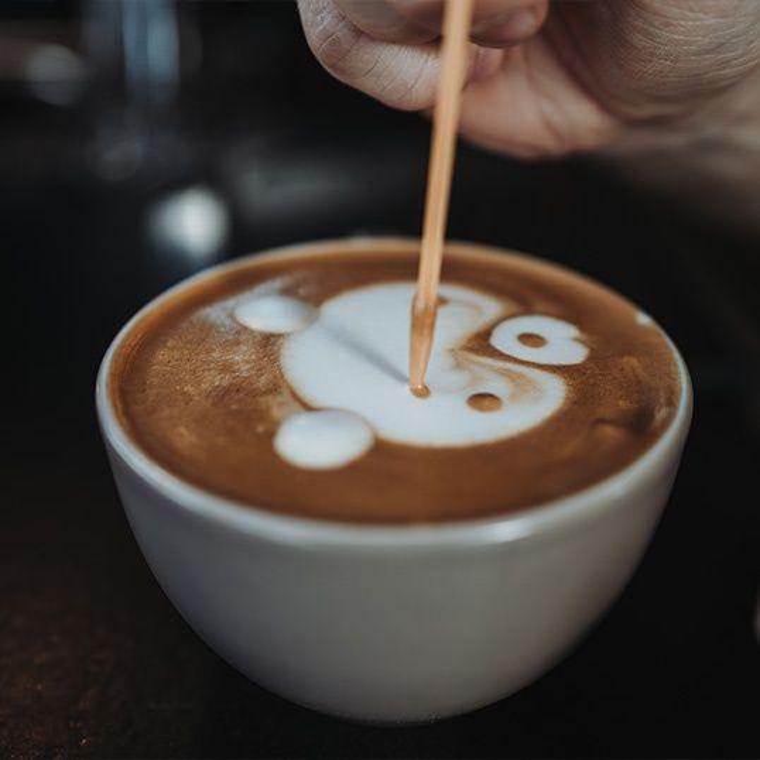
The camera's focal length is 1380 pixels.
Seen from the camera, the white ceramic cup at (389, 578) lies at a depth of 21.9 cm.
